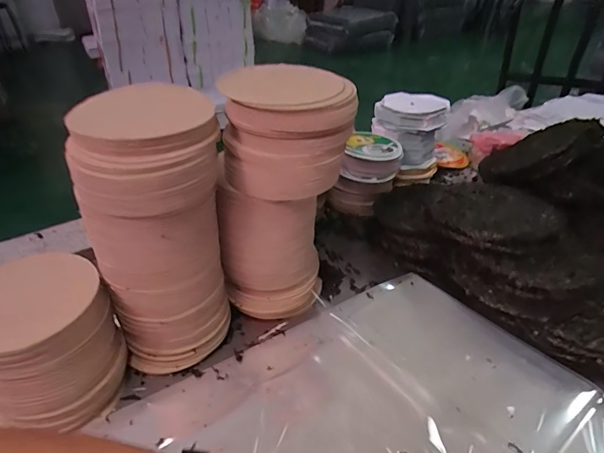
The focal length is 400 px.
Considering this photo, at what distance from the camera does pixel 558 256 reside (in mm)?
615

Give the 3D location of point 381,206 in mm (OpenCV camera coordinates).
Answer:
(159, -40, 812)

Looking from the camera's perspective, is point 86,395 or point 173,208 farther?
point 86,395

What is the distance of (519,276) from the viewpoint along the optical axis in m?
0.57

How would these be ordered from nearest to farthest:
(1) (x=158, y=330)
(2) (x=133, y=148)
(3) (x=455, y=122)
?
(2) (x=133, y=148) → (1) (x=158, y=330) → (3) (x=455, y=122)

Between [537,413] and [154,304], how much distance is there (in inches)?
19.46

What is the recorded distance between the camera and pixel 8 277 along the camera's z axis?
1.631 feet

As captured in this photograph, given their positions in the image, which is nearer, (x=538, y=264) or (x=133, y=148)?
(x=133, y=148)

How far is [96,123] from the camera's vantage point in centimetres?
50.2

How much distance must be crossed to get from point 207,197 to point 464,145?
983 mm

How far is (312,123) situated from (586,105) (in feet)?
4.83

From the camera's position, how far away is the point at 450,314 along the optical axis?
0.63 m

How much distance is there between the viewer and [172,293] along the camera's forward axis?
0.51 meters

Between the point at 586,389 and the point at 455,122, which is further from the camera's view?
the point at 455,122

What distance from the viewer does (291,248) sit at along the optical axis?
586 mm

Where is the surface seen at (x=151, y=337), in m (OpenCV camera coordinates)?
(-0.204, 0.150, 0.546)

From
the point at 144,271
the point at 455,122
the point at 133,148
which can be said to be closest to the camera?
the point at 133,148

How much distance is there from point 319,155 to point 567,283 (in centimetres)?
38.5

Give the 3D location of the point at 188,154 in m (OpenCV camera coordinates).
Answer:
(-0.120, -0.076, 0.424)

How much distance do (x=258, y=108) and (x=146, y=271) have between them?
233mm

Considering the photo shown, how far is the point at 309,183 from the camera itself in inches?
19.66

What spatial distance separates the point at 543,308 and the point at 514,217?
6.07 inches

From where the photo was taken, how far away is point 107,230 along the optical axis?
44.5 centimetres
